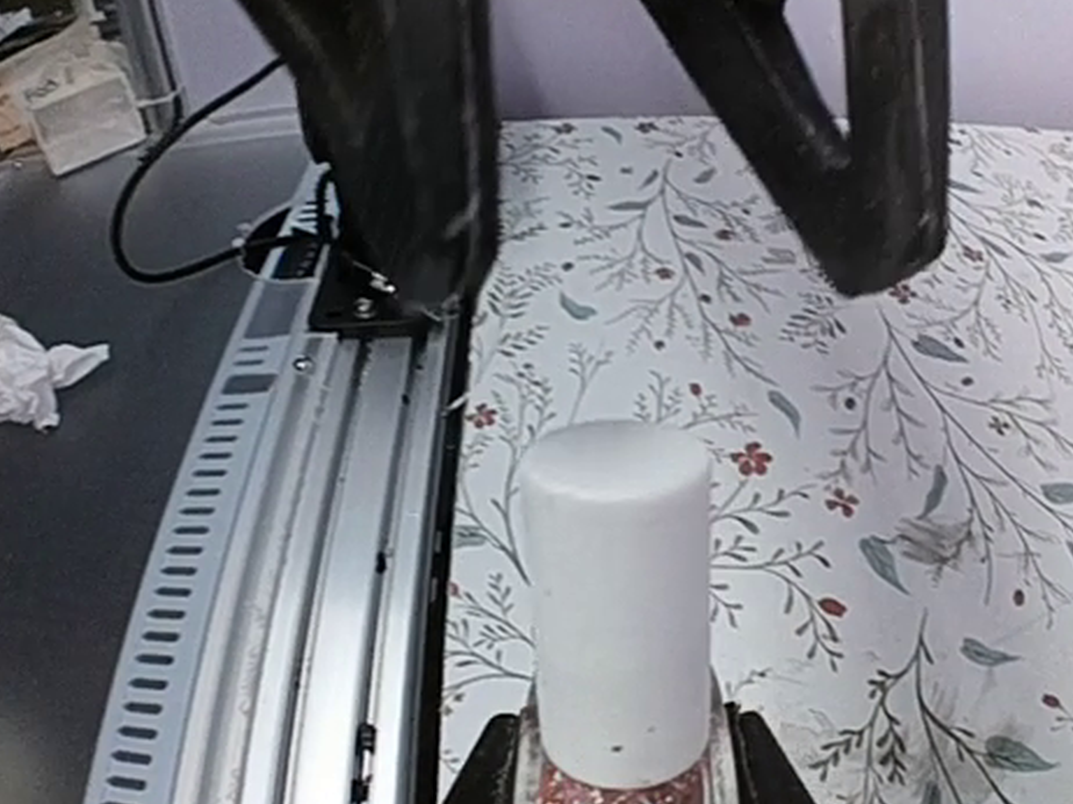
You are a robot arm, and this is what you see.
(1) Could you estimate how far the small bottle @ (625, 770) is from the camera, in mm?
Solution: The small bottle @ (625, 770) sits about 66 millimetres away.
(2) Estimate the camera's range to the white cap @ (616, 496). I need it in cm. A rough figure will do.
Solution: It's about 6 centimetres away.
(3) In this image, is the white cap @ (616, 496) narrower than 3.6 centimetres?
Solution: yes
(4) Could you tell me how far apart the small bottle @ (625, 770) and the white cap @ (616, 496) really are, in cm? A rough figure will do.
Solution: Best guess: 3 centimetres.
